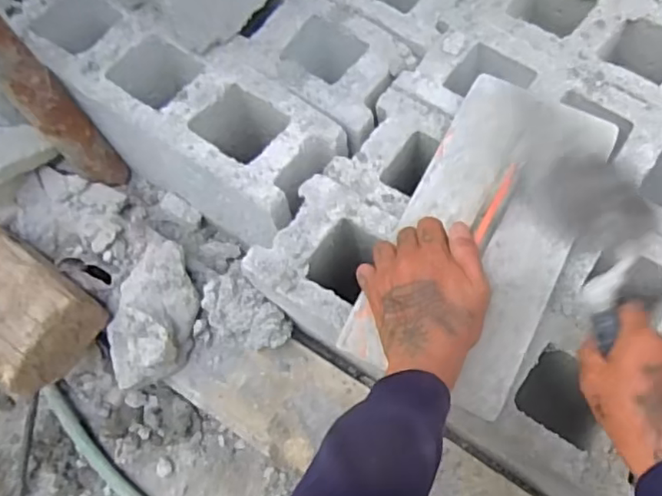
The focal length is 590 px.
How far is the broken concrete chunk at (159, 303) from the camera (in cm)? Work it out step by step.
Endpoints: (172, 240), (127, 389)
True span ~ 16.4 cm
Span in the image = sqrt((172 - 127)**2 + (389 - 240)**2) = 156 px
Distance = focal length * true span / span in the image = 590 * 16.4 / 156 = 62.0 cm
